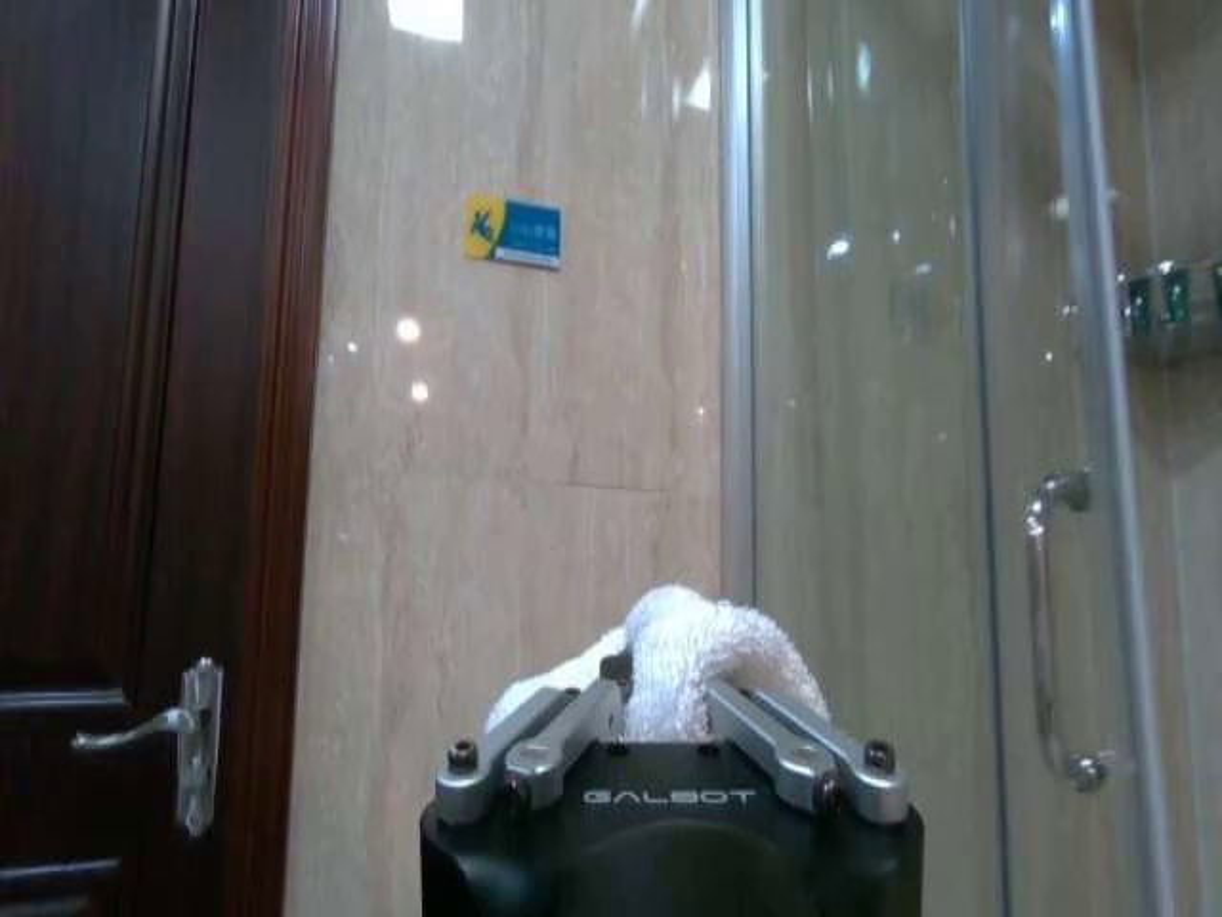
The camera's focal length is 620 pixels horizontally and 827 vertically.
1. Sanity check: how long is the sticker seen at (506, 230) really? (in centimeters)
about 11.8 cm
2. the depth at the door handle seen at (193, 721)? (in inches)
about 28.0 in
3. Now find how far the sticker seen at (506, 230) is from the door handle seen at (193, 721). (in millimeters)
about 566 mm
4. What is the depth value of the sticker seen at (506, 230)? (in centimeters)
about 77.6 cm
